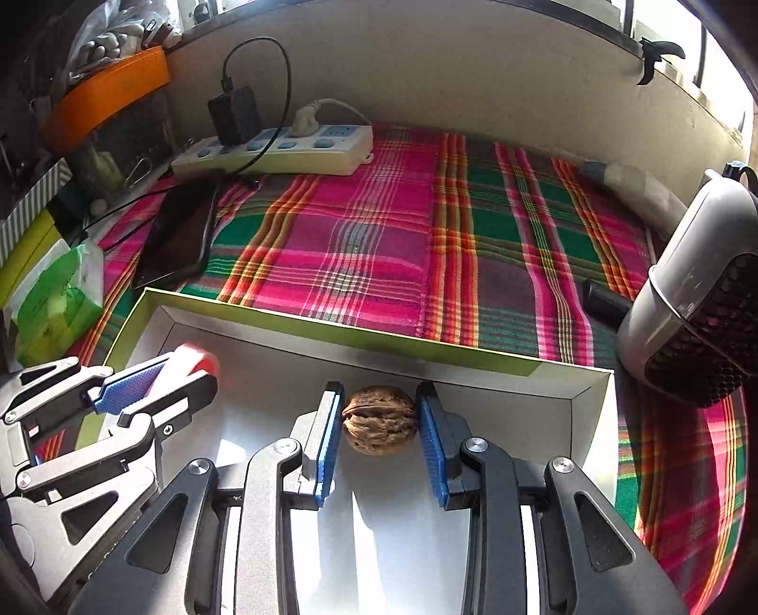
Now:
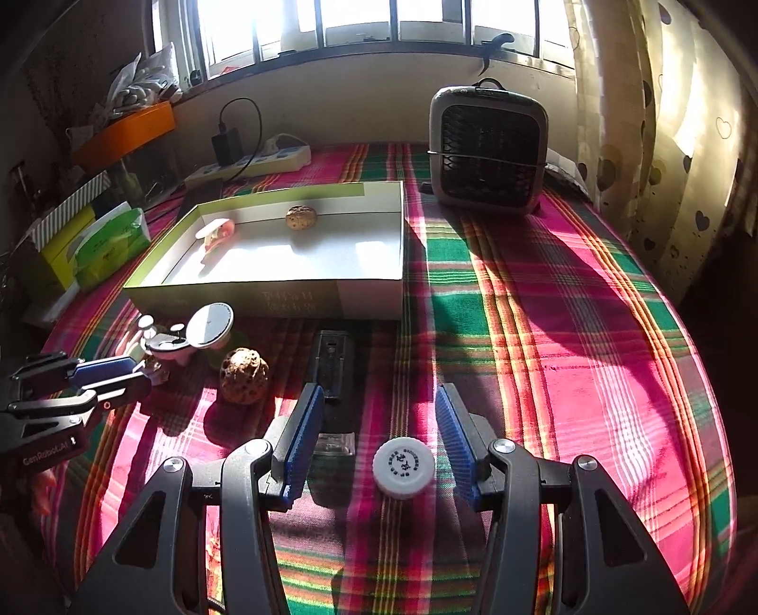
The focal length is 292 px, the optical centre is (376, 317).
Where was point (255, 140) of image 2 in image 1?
[279, 105]
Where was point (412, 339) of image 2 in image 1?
out of view
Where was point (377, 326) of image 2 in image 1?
out of view
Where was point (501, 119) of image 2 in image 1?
out of view
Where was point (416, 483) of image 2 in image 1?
out of view
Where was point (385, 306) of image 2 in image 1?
out of view
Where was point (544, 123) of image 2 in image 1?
out of view
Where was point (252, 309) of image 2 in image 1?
out of view
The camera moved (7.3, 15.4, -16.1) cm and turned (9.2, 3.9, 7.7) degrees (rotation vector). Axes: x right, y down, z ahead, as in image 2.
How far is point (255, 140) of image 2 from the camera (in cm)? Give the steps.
In image 1: (279, 105)
Lens distortion: too large to triangulate
Estimated depth ≈ 50.5 cm
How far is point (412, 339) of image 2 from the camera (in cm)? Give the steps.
In image 1: out of view, so can't triangulate
Estimated depth ≈ 17.9 cm
